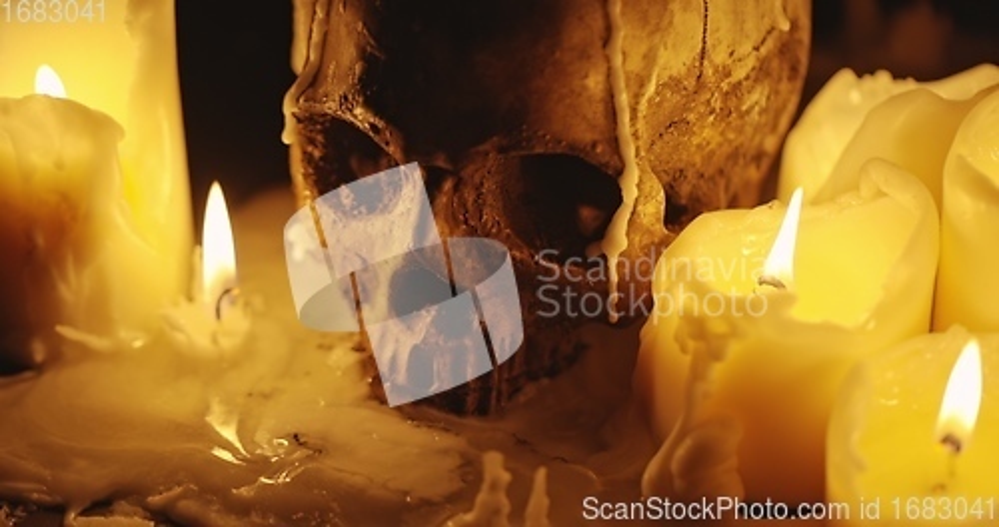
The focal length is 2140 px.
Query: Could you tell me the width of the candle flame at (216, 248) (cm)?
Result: 0.9 cm
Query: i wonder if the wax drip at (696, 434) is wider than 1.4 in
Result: no
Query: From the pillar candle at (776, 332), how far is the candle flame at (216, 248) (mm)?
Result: 168 mm
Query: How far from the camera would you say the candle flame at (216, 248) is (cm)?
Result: 59.5 cm
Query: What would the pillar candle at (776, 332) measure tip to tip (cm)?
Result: 10.2 cm
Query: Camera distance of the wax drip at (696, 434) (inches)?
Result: 20.4 in
